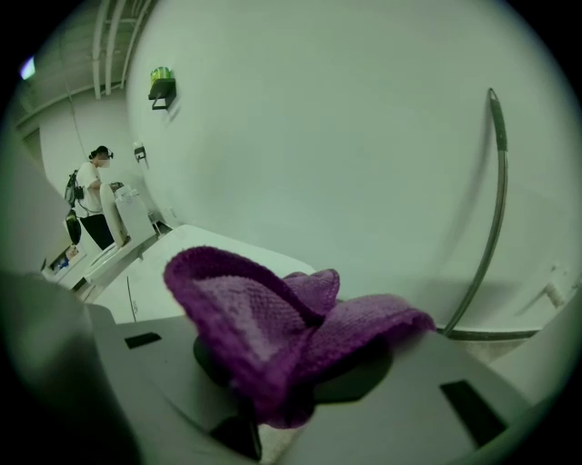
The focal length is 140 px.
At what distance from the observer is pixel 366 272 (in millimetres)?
372

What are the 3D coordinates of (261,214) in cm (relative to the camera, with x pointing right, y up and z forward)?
(-11.0, 6.4, 46.8)

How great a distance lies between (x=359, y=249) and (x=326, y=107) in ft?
1.111

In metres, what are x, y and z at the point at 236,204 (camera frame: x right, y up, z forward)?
(-0.219, 0.111, 0.507)

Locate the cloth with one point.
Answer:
(283, 322)

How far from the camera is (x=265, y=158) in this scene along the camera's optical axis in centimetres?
33.6

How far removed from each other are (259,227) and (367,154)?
0.418 metres

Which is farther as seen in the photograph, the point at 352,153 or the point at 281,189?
the point at 281,189

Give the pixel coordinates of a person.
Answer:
(92, 195)

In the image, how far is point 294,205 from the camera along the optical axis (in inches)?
14.91

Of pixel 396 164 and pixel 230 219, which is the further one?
pixel 230 219

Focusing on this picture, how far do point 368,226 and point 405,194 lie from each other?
10.8 centimetres

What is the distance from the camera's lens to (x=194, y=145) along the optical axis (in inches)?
17.64

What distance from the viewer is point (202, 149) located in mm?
435

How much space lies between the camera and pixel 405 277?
12.30 inches

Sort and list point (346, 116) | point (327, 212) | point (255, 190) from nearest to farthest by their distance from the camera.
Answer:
1. point (346, 116)
2. point (327, 212)
3. point (255, 190)

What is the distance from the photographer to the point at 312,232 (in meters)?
0.399

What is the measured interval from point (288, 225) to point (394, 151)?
1.097ft

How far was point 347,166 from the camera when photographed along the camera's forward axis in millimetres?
256
